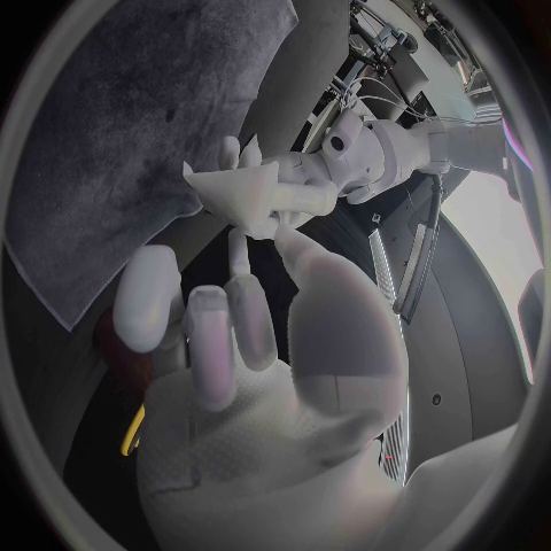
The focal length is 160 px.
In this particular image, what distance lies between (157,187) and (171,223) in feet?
0.233

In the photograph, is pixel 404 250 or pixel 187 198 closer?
pixel 187 198

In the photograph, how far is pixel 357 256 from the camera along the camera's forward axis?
1.845 m

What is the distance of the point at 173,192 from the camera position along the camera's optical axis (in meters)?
0.171

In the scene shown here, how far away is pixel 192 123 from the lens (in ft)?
0.420

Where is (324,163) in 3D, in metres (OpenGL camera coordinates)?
(0.067, 0.115, -0.171)

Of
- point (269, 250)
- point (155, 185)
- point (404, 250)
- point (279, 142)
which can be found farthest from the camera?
point (404, 250)

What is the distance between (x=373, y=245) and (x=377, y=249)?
15.3 cm

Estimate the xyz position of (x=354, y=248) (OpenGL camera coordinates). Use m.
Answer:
(1.116, 0.292, -1.899)

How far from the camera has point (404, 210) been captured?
1847 millimetres

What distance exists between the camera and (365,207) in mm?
2292

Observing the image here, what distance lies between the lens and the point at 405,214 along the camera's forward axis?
1.798m

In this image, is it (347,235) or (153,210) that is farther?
(347,235)

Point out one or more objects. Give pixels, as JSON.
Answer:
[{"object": "sheet mask", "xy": [229, 187]}]

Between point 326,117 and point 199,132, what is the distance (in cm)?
146.3

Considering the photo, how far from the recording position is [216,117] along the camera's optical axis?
0.501 ft

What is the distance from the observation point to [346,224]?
2096mm

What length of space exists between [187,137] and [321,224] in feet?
5.666
